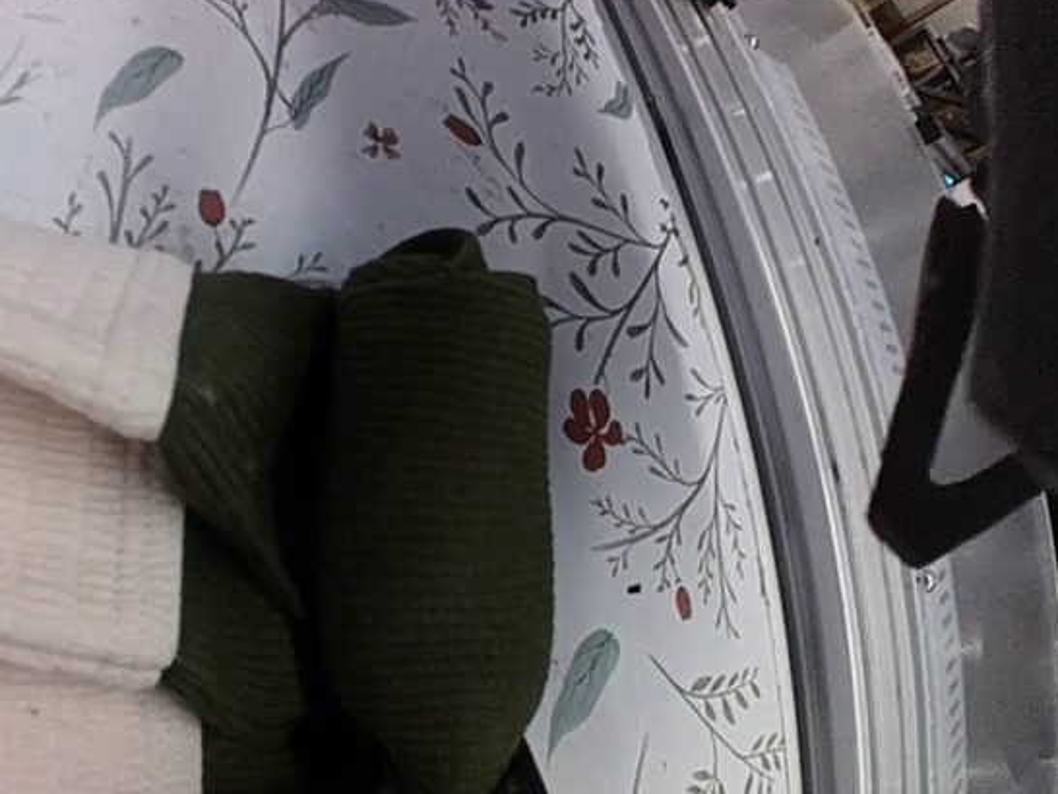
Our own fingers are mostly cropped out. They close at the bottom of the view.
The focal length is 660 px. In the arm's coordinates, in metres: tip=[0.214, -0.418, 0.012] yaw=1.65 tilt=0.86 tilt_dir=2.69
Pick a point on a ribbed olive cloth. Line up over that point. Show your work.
Ribbed olive cloth: pixel (438, 533)
Spot straight below the gripper: (402, 745)
Offset right in the image ≈ -0.013 m, ignoring height (the point only appears right of the landing spot because of the viewpoint)
Offset up in the image ≈ 0.034 m
Image right, in the arm's axes = (cos(yaw), sin(yaw)) = (cos(1.65), sin(1.65)) = (-0.079, 0.997)
Image up, in the arm's axes = (-sin(yaw), cos(yaw)) = (-0.997, -0.079)
Move = offset right × image right + offset up × image up = -0.013 × (-0.079, 0.997) + 0.034 × (-0.997, -0.079) = (-0.033, -0.016) m
New position = tip + move = (0.214, -0.418) + (-0.033, -0.016) = (0.181, -0.434) m
Length of the move = √((-0.033)² + (-0.016)²) = 0.037 m
Lined up before moving (within 0.02 m)? 0.037 ≥ 0.02, so no
